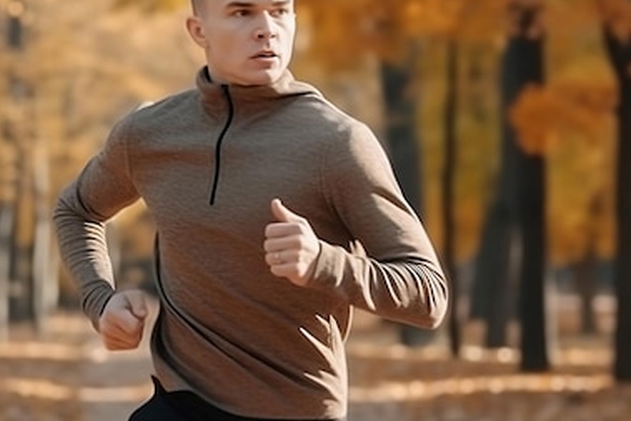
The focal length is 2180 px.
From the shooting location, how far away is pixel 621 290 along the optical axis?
71.0 ft

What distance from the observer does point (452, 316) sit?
29527 millimetres

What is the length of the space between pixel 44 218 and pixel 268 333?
43275 mm

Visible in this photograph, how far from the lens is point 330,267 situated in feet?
15.1

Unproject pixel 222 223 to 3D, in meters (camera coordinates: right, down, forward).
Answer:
(-0.22, 0.03, 5.03)

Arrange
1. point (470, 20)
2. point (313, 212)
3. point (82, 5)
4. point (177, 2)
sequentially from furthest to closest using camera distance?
point (82, 5) → point (177, 2) → point (470, 20) → point (313, 212)

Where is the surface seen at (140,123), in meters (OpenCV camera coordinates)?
(-0.42, -0.21, 5.27)

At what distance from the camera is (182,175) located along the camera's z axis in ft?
16.9

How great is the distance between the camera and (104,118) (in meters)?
53.2

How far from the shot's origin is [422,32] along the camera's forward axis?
25586mm

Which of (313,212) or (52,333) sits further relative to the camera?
(52,333)

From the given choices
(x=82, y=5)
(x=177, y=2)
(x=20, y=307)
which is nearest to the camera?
(x=177, y=2)

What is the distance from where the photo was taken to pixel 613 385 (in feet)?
70.1

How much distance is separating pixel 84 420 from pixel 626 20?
6.32 m

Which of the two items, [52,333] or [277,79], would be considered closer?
[277,79]

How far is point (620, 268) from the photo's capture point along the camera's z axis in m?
21.7

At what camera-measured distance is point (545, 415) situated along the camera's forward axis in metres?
19.2

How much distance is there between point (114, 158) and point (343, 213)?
68 cm

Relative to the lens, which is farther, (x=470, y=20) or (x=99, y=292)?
(x=470, y=20)

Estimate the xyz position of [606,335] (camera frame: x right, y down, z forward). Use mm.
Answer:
(6188, 2653, 46383)

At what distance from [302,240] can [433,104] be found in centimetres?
3252

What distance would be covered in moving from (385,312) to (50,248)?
5970 centimetres

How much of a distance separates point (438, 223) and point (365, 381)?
18709mm
